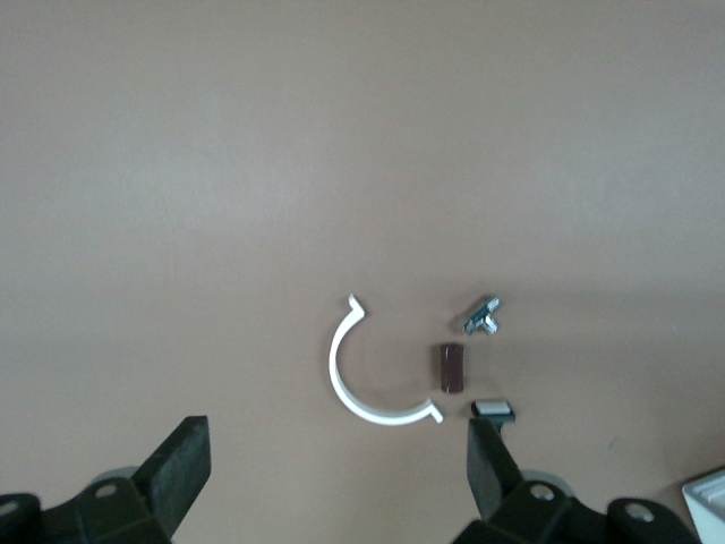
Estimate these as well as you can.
Input: L/R offset to the white curved clip at (x=426, y=408) from the tips?
(A) left: 89 millimeters (B) right: 89 millimeters
Output: (B)
Input: fingertips to the white curved clip at (x=426, y=408), forward component along the gripper's pointing direction only?
(A) 151 millimeters (B) 92 millimeters (C) 403 millimeters (D) 246 millimeters
Output: (C)
